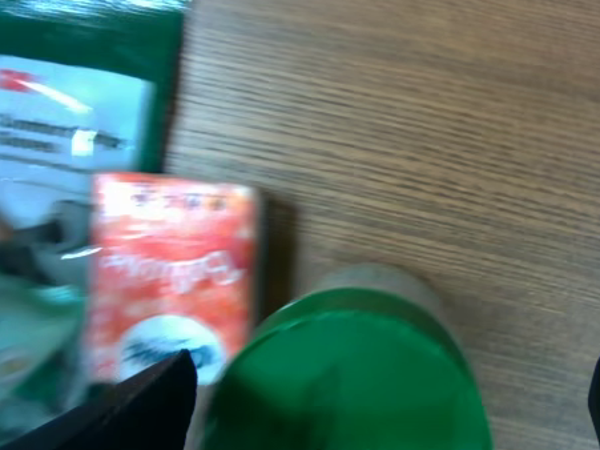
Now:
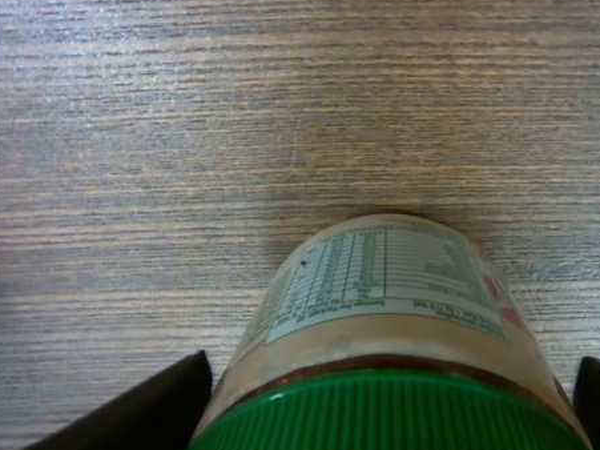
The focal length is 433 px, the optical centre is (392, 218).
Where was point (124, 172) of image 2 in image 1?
hidden
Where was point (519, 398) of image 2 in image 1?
on the gripper
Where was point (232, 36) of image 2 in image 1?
[507, 257]
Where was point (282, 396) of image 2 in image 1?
on the gripper
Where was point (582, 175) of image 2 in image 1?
out of view
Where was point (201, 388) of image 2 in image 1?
on the gripper
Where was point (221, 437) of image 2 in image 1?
on the gripper
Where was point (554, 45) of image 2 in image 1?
out of view
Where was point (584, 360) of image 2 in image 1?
on the gripper
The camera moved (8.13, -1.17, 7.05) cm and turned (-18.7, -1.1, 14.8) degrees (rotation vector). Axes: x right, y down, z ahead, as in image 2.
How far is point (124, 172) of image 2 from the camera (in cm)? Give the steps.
Same point in image 1: hidden, so can't triangulate
Estimated depth ≈ 10.8 cm
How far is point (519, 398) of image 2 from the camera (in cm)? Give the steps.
Same point in image 1: it moves with the camera, so can't triangulate
Estimated depth ≈ 6.4 cm
